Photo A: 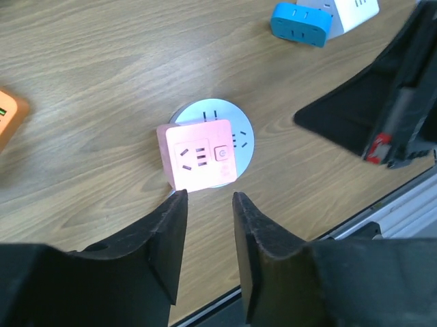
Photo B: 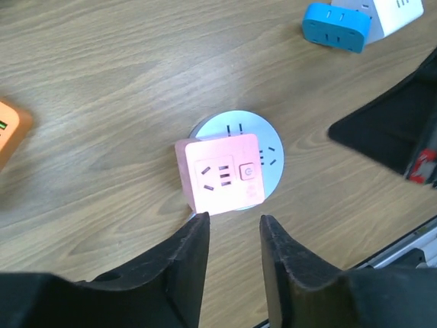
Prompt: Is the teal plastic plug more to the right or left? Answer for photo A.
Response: right

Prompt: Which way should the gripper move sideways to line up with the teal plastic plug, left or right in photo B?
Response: right

